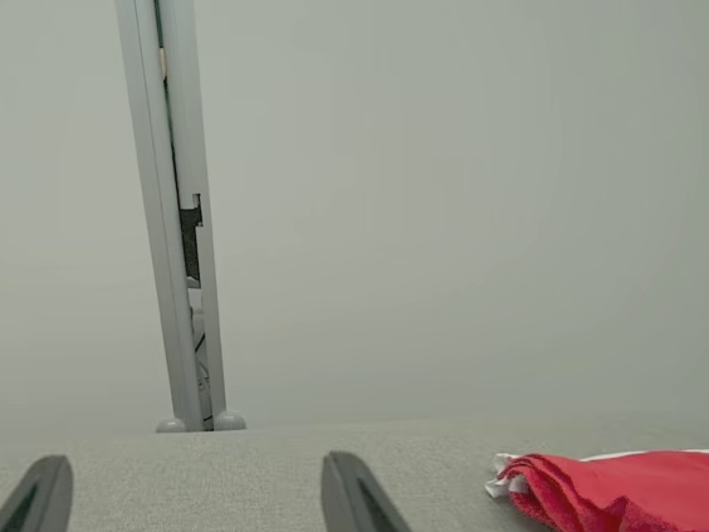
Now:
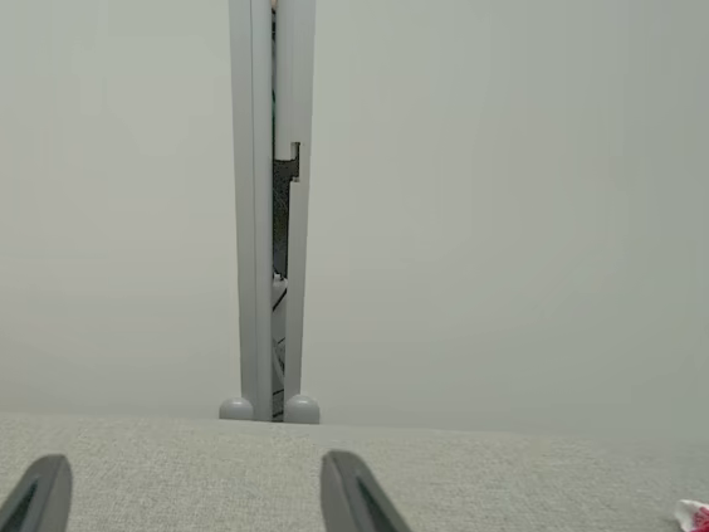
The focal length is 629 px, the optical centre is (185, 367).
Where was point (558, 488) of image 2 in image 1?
[412, 457]
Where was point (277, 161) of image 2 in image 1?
[182, 210]
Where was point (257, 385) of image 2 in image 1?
[187, 406]
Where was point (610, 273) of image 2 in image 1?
[475, 282]
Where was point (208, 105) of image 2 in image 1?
[121, 164]
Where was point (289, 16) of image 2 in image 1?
[179, 86]
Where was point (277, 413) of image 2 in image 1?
[207, 428]
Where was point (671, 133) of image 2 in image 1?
[507, 164]
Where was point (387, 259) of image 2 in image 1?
[289, 286]
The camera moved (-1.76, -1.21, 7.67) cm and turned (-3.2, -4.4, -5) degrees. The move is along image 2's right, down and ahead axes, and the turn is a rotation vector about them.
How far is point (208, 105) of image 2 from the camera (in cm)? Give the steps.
Match in image 1: (121, 164)
Lens distortion: small
Corrected for the turn = (121, 164) rotated by (3.2, 4.4, 5) degrees = (188, 123)
Shift in x = 188 − 208 = -20 px
Pixels from centre = 188 − 185 = 3 px
Depth = (focal length × move right − pixels from centre × move ahead) / shift = (629 × (-1.76) − 3 × 7.67) / (-20) = (-1107.04 − 23.01) / (-20) = -1130.05 / (-20) = 56.5 cm
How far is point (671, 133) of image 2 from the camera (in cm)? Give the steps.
Match in image 1: (507, 164)
Lens distortion: too large to triangulate
Estimated depth ≈ 51.6 cm
